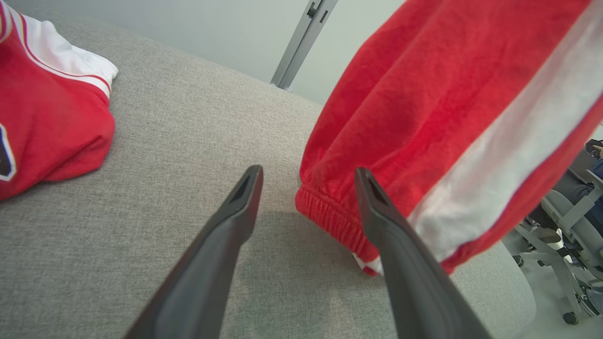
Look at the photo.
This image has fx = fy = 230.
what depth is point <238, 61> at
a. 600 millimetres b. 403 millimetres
a
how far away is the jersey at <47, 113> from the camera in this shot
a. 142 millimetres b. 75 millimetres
a
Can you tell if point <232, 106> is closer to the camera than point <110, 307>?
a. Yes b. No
b
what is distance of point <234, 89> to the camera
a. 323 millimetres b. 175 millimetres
a
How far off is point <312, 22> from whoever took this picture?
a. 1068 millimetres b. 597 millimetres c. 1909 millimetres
b
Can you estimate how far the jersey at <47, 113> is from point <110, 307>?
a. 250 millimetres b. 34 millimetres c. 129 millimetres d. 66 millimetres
c
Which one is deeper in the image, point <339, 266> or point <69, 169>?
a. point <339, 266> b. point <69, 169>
a
